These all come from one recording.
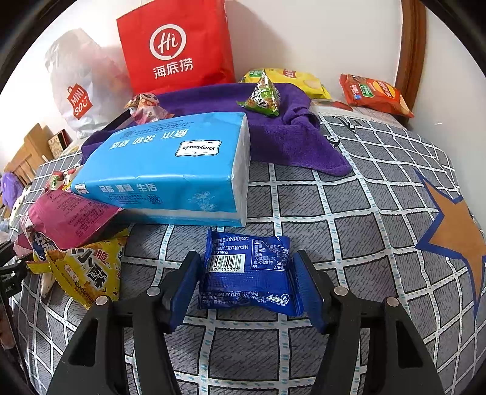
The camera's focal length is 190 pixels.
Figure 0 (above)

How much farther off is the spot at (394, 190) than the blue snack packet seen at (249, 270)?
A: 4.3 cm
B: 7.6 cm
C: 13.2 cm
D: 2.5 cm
A
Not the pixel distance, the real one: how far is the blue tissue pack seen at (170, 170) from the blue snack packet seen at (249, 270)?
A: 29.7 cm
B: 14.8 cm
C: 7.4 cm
C
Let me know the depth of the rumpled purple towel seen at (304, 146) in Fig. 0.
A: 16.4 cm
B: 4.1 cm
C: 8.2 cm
A
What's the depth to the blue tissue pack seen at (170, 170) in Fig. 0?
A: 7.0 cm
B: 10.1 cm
B
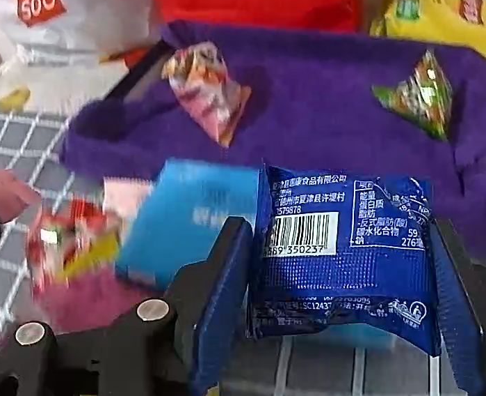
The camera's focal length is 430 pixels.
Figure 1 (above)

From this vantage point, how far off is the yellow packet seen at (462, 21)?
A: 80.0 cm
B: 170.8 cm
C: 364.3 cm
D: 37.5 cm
D
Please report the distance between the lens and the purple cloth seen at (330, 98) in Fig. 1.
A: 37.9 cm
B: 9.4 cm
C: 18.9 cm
A
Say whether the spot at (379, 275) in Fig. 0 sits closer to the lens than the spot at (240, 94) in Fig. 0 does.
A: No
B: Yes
B
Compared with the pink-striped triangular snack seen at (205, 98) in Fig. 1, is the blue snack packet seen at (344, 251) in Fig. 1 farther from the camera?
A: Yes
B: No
B
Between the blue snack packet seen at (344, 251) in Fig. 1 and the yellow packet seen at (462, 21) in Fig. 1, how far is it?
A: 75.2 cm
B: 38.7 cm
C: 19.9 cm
B
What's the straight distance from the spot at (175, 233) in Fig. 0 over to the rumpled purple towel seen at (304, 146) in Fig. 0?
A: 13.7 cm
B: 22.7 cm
A
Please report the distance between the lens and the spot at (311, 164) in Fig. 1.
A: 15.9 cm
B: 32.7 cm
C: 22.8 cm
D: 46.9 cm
B
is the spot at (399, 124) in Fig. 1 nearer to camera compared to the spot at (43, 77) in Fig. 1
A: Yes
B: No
A
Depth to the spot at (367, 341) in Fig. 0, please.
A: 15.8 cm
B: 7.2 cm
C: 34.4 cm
B
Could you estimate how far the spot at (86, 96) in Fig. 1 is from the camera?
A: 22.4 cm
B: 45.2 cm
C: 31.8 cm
B
